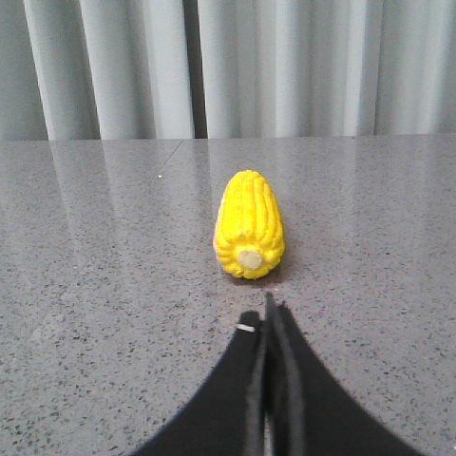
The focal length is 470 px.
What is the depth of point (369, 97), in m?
0.724
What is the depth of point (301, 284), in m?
0.329
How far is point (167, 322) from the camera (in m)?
0.292
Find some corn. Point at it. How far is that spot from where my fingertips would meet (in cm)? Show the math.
Where the fingertips would meet: pixel (271, 345), depth ≈ 11.7 cm
Corn: pixel (248, 237), depth ≈ 31.5 cm
Forward = object depth − fingertip depth = 31.5 − 11.7 = 19.8 cm
Right of the fingertips ≈ -1.0 cm
Down from the fingertips ≈ -1.8 cm
Straight-line distance = √(forward² + right² + down²) = √(19.8² + (-1.0)² + (-1.8)²) = 19.9 cm
